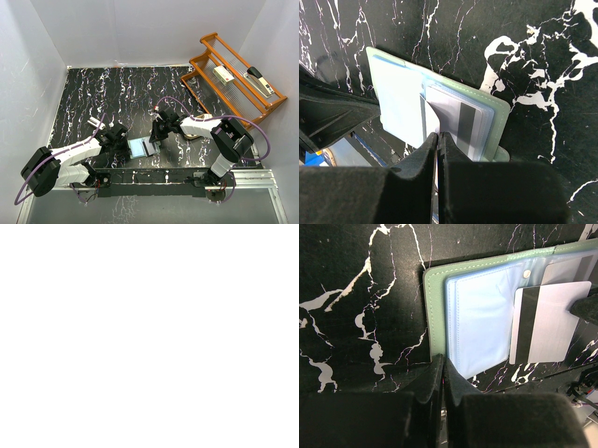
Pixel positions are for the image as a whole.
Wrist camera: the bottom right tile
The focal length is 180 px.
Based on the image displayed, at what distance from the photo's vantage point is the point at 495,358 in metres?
0.178

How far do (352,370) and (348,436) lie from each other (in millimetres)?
106

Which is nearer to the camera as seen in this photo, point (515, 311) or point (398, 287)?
point (398, 287)

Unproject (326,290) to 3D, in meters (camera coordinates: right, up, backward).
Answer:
(-0.060, 0.023, -0.091)

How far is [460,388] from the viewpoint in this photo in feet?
0.272

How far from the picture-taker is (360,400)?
0.109 feet

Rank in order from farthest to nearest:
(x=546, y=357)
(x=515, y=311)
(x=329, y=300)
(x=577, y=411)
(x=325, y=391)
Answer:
(x=577, y=411) → (x=546, y=357) → (x=515, y=311) → (x=325, y=391) → (x=329, y=300)

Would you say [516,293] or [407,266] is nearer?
[407,266]

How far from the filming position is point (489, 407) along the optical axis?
0.032 metres

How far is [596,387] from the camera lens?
39.5 centimetres

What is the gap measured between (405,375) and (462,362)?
0.049 metres

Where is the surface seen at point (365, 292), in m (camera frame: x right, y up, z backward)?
(-0.043, 0.024, -0.100)

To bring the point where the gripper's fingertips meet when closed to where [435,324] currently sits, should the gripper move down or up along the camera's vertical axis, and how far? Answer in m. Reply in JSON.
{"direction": "up", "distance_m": 0.028}

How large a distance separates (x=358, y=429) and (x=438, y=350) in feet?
0.371

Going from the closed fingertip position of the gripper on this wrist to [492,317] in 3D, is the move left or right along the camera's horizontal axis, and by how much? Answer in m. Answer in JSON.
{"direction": "right", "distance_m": 0.039}

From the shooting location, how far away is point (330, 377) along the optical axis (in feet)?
0.395

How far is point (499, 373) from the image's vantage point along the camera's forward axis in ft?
0.683

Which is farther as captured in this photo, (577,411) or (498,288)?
(577,411)

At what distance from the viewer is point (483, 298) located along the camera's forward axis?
0.130 m

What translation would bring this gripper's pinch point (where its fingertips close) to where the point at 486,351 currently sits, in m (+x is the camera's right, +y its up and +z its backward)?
(0.039, 0.006, -0.015)

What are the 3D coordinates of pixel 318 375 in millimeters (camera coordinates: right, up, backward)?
(-81, -24, -115)

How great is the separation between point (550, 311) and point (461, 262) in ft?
0.298

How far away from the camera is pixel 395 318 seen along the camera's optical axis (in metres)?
0.115

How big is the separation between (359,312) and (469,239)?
3.01 inches

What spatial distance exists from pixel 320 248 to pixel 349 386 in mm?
91

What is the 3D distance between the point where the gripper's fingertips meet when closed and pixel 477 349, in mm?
32

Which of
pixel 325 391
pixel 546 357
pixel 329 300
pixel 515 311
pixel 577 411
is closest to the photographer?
pixel 329 300
